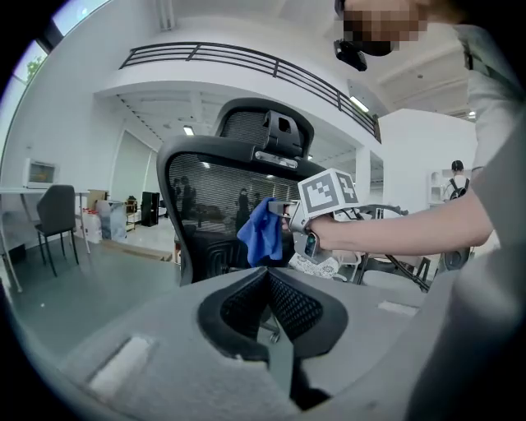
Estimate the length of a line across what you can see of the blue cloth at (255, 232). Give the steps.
True size ≈ 12.0 cm
Endpoints: (237, 236), (280, 228)
Size in pixels = √((280 - 237)² + (236 - 228)²) = 44 px
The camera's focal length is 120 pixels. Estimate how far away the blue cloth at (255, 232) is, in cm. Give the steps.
Depth = focal length × true size / size in pixels = 120 × 12.0 / 44 = 32.7 cm
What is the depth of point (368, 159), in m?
2.09
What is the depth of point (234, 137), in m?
0.29
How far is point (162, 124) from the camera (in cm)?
224.5
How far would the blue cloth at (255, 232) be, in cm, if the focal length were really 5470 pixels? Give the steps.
Depth = focal length × true size / size in pixels = 5470 × 12.0 / 44 = 1491.8 cm
